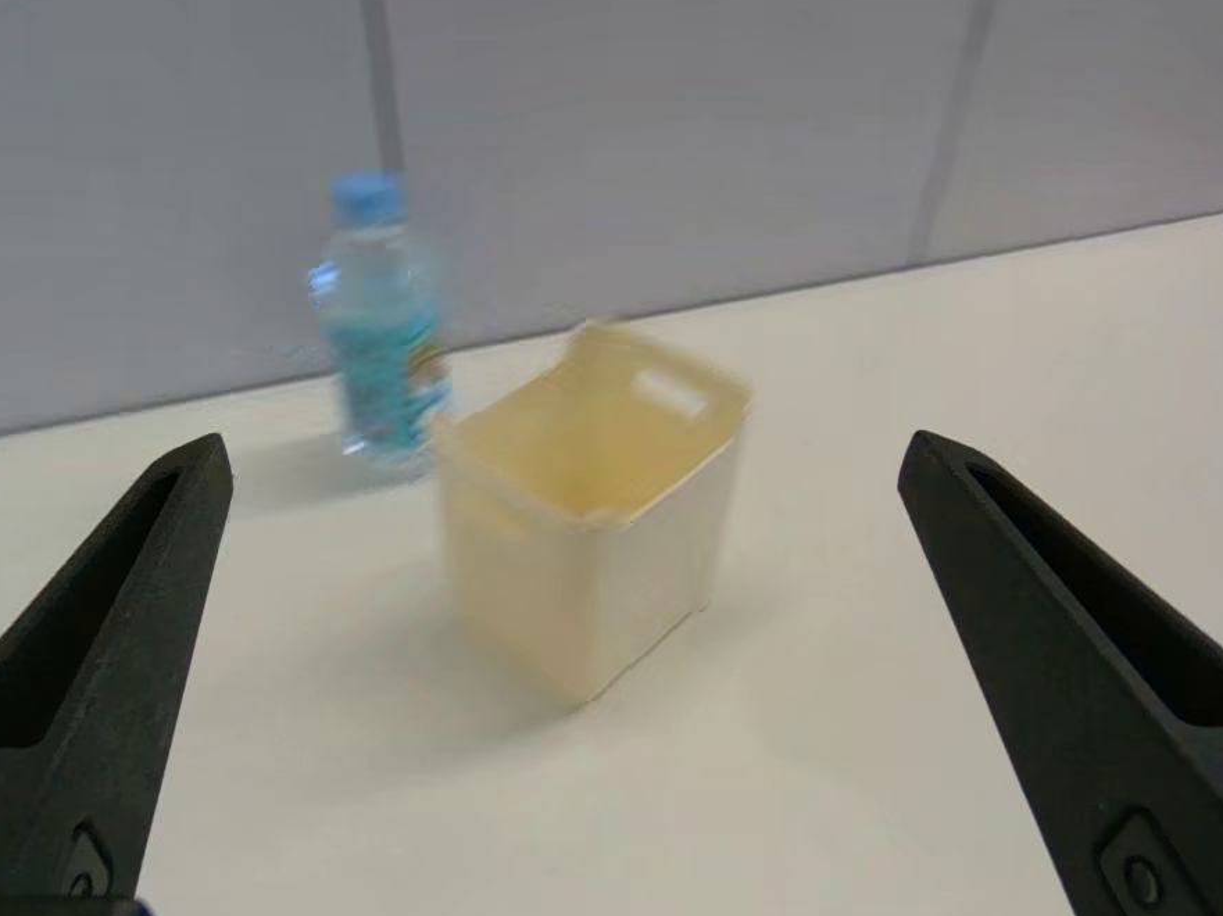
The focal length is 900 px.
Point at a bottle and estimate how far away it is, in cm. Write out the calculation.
Position in the image: (369, 276)
Edges: (352, 174), (406, 474)
Apparent size = sqrt((406 - 352)^2 + (474 - 174)^2) = 305 px
Real size: about 17.2 cm
Depth = focal length * real size / apparent size = 900 * 17.2 / 305 = 50.8 cm
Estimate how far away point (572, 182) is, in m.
0.594
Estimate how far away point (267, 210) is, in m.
0.552
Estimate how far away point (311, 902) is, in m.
0.352
